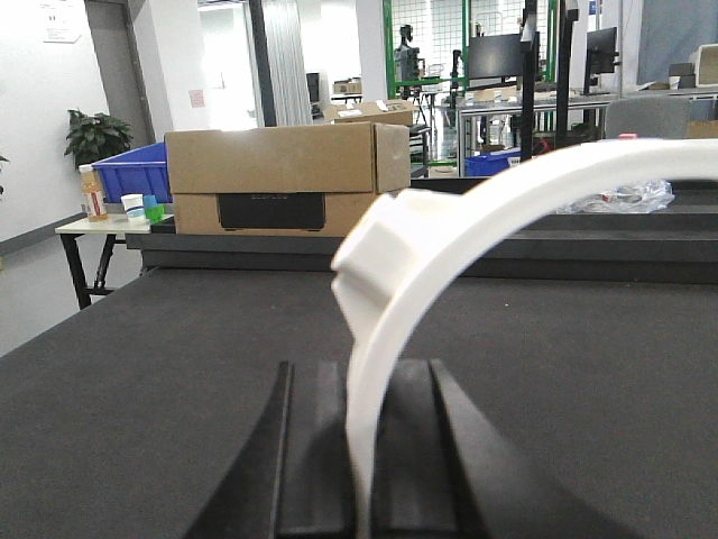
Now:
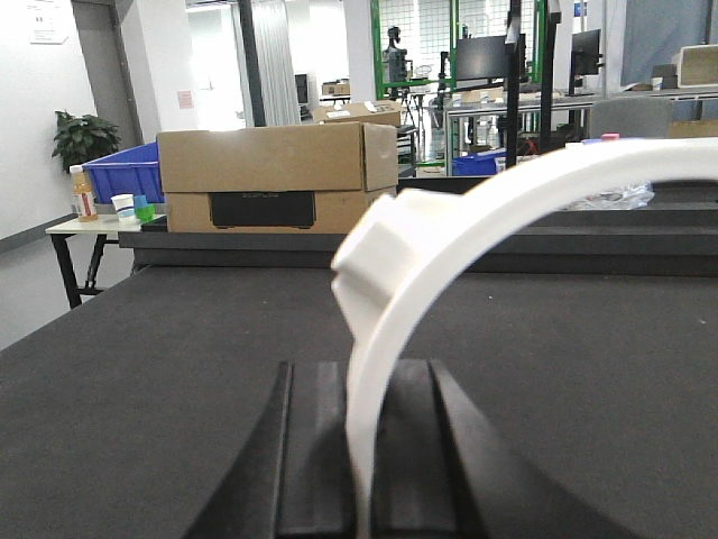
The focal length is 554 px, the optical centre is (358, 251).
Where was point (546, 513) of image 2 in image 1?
on the gripper
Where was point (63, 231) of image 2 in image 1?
[72, 231]
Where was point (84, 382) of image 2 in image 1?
[87, 389]
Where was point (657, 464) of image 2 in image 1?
[687, 488]
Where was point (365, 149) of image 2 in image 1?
[376, 150]
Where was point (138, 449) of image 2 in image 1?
[139, 462]
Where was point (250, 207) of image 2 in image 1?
[259, 208]
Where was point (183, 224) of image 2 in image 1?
[191, 225]
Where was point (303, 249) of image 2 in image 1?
[312, 252]
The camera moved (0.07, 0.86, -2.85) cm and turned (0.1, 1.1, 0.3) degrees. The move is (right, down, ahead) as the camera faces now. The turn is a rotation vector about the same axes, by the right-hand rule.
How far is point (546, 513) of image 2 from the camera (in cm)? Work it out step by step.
In image 1: it moves with the camera, so can't triangulate
Estimated depth ~ 6.6 cm
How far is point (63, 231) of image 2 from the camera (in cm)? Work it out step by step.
In image 1: (72, 231)
Lens distortion: small
Corrected for the turn = (72, 231) rotated by (-0.1, -1.1, -0.3) degrees = (58, 233)
Disparity in x = 58 - 63 = -5 px, too small to triangulate
Estimated depth ~ 177.2 cm
